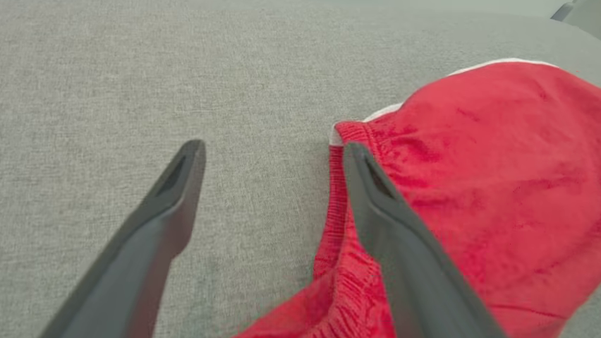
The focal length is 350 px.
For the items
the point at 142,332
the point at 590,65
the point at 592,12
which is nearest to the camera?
the point at 142,332

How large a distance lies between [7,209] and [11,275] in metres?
0.034

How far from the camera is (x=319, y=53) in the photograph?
0.295 m

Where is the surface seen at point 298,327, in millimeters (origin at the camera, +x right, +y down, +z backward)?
(-1, 65, -150)

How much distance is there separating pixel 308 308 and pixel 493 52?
360 mm

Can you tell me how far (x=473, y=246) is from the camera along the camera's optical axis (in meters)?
0.170

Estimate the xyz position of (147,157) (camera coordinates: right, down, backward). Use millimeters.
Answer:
(-89, -7, -193)

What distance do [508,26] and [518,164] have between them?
13.90 inches

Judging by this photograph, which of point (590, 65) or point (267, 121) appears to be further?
point (590, 65)

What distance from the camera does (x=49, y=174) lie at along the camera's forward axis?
0.171 m

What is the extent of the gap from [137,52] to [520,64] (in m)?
0.261

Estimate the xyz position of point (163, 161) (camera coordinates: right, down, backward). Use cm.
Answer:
(-8.0, -0.4, -19.5)

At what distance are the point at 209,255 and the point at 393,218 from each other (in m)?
0.121

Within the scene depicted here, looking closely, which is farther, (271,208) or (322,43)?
(322,43)

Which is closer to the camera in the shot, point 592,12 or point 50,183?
point 50,183

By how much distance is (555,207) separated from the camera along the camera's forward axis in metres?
0.185

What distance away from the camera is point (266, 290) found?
177mm

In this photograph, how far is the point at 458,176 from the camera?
0.182 meters

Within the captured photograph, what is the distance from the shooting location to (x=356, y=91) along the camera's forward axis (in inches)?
10.89

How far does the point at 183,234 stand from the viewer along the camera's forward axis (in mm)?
86

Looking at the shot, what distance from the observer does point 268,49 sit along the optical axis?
0.916 feet

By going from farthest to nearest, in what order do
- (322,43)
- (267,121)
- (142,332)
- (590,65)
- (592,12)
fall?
1. (592,12)
2. (590,65)
3. (322,43)
4. (267,121)
5. (142,332)

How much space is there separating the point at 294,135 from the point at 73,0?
22.3 cm
